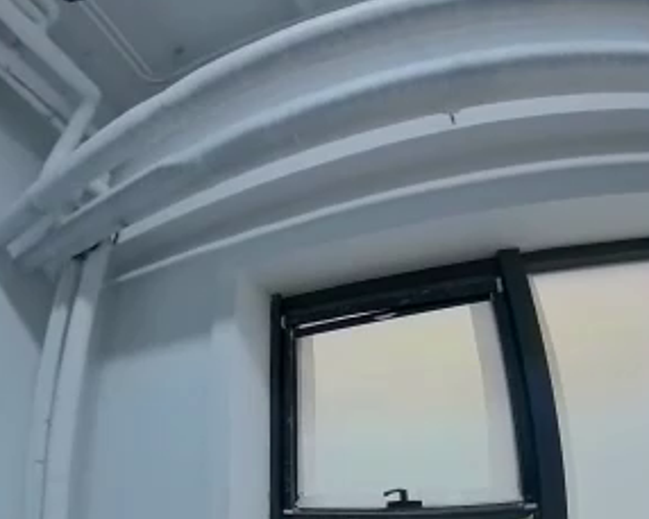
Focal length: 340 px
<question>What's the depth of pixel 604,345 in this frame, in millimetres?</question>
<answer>~910 mm.</answer>
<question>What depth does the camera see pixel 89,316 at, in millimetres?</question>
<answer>~1152 mm.</answer>
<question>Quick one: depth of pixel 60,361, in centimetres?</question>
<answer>~104.8 cm.</answer>
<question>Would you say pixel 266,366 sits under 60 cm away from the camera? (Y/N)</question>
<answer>N.</answer>
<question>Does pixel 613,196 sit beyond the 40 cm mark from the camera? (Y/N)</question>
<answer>Y.</answer>
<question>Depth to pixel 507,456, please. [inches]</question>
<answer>~33.9 in.</answer>
